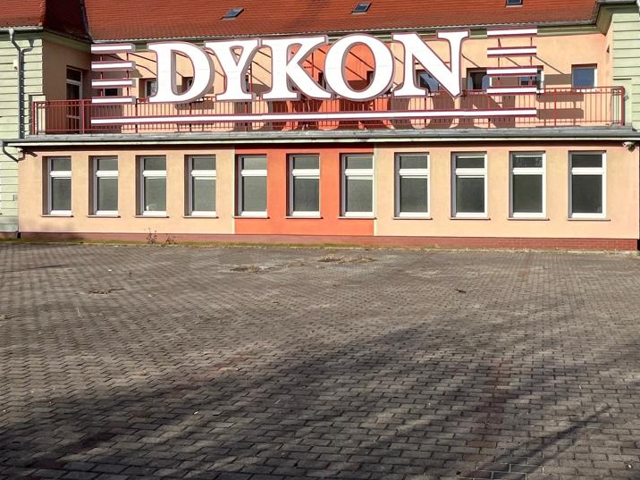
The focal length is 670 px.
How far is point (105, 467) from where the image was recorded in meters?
4.84

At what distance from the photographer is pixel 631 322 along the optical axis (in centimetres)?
824

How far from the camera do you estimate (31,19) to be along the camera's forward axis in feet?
81.0

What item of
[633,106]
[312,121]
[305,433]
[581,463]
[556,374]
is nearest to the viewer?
[581,463]

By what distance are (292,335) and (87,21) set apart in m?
23.9

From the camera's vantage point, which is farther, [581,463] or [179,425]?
[179,425]

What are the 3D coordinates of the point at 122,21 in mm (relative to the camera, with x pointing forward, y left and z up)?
(27757, 7340, 8563)

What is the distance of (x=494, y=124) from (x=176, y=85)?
10243 mm

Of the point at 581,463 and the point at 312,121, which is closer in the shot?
the point at 581,463

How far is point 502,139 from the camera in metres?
18.6

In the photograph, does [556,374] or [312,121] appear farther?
[312,121]

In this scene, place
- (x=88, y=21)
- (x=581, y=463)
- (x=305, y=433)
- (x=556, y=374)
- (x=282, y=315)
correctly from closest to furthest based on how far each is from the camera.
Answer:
(x=581, y=463) → (x=305, y=433) → (x=556, y=374) → (x=282, y=315) → (x=88, y=21)

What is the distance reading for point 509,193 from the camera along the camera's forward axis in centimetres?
1902

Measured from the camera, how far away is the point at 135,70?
2446 centimetres

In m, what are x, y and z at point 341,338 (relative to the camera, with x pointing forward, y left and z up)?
(8.17, -0.30, -1.16)

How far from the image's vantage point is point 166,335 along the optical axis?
8793 mm

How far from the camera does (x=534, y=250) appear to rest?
18.3 m

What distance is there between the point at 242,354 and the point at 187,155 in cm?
1626

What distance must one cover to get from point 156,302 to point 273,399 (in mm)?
5774

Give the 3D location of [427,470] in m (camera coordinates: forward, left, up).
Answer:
(4.35, -0.71, -1.48)

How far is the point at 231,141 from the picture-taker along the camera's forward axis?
21958 millimetres

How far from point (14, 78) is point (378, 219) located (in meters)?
13.4

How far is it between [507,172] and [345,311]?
10.8m
